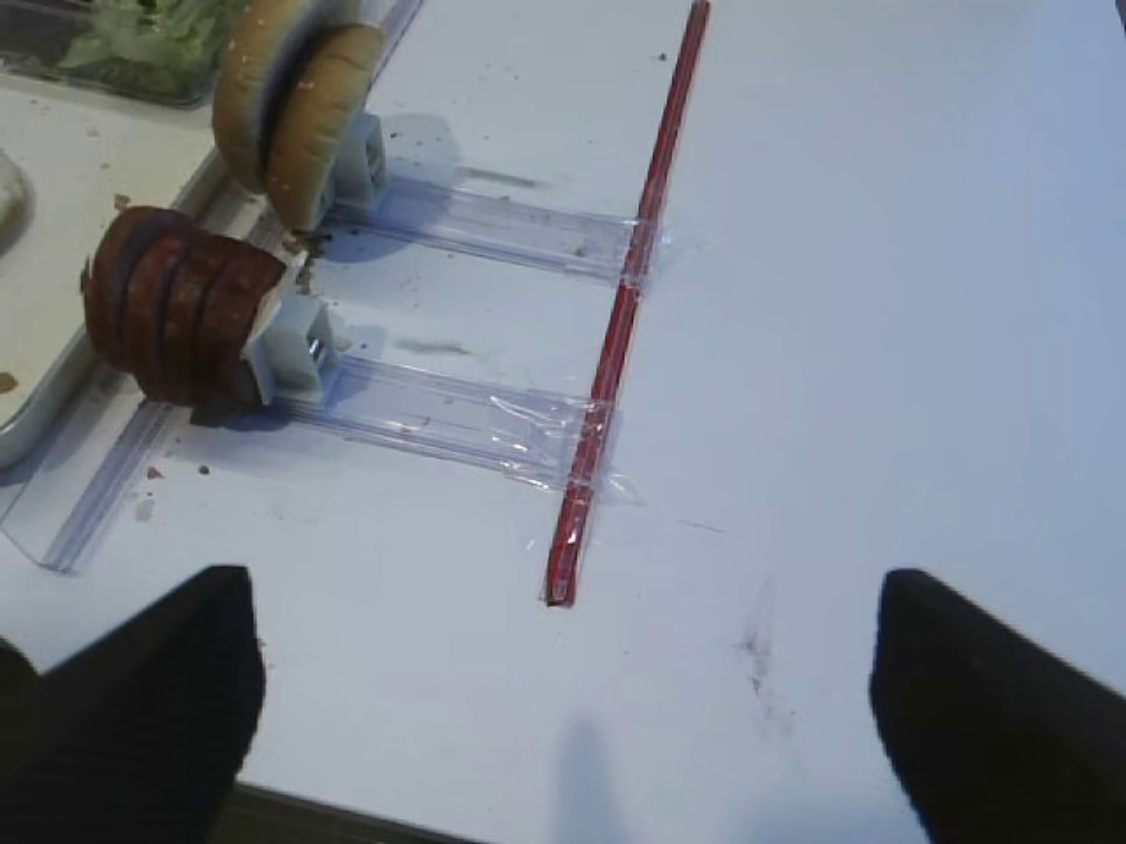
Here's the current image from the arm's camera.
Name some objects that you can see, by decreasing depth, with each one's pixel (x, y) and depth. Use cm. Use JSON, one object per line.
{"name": "clear plastic container", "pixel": [160, 51], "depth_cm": 41.3}
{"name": "green lettuce", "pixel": [178, 41], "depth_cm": 41.2}
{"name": "red stick", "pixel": [567, 544], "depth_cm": 31.2}
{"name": "white plastic block", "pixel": [291, 352], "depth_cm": 31.0}
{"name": "sliced brown sausage", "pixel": [143, 326], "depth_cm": 28.8}
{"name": "sliced brown sausage", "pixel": [104, 285], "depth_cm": 28.6}

